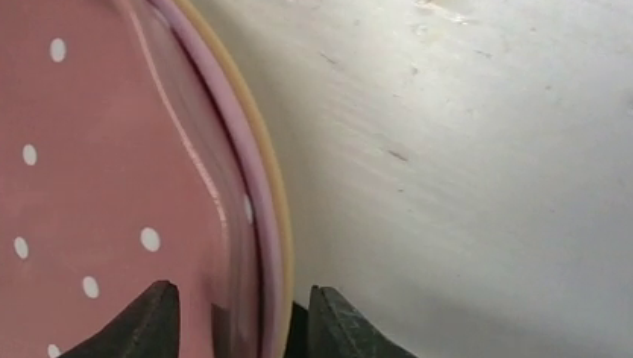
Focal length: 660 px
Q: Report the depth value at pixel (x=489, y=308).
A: The depth is 18.4 cm.
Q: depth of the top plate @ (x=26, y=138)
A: 18.4 cm, roughly.
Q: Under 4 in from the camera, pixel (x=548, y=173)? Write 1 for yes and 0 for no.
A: 0
